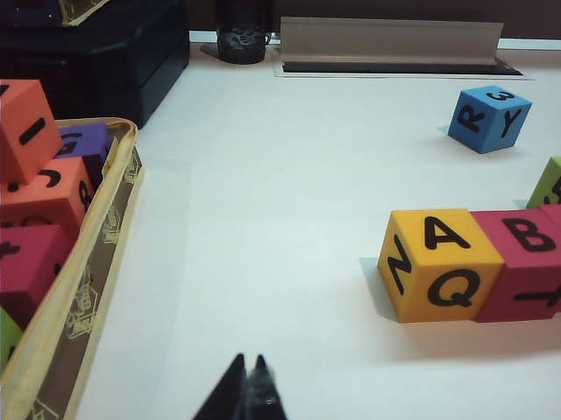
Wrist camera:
farther-by pixel (533, 283) vs pixel (24, 366):
0.068 m
lens-to-yellow block distance:
0.219 m
